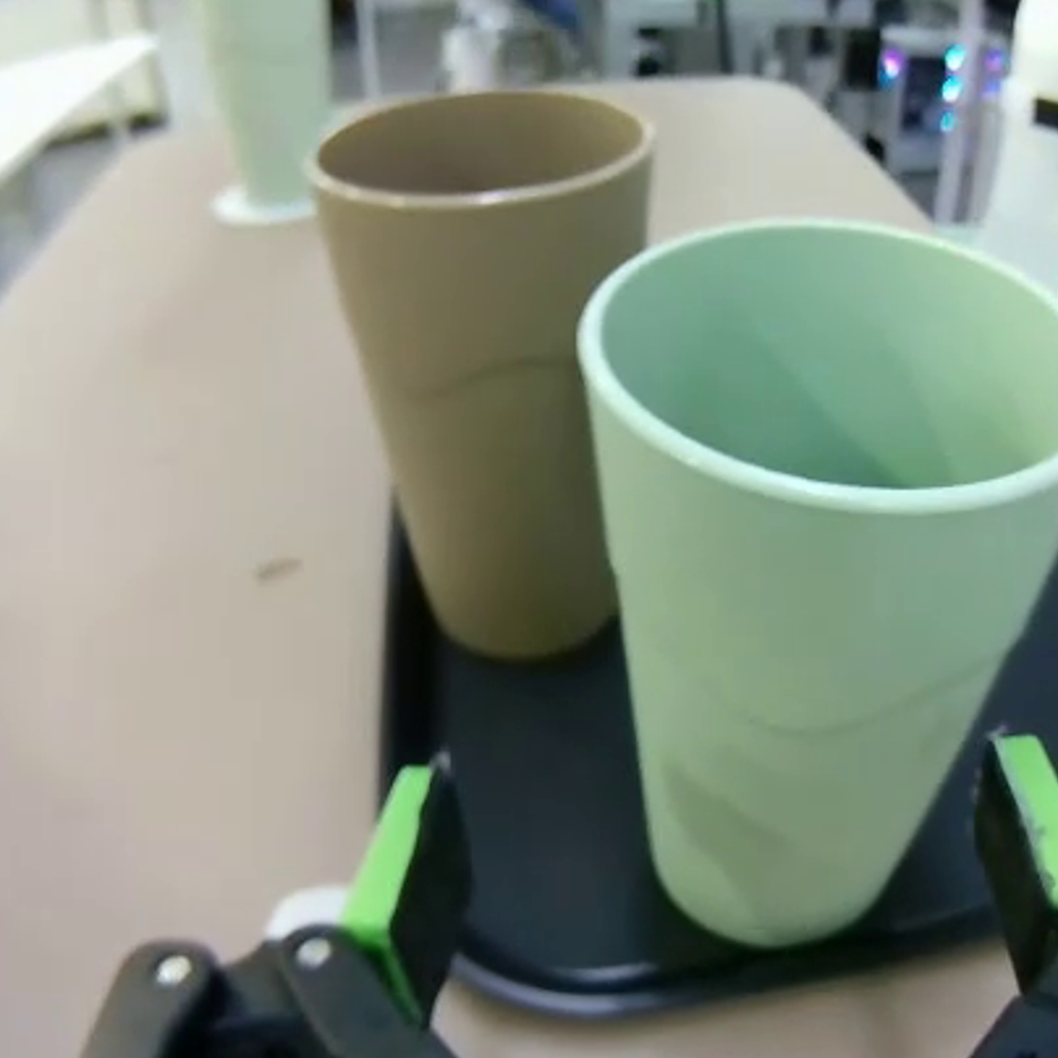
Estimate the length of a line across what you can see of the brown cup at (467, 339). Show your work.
Real span ≈ 16.4 cm
Opposite edges: (444, 628), (488, 93)
Span in the image = sqrt((488 - 444)^2 + (628 - 93)^2) = 537 px
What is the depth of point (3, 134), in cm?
84.9
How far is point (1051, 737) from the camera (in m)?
0.267
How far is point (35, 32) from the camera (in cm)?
287.3
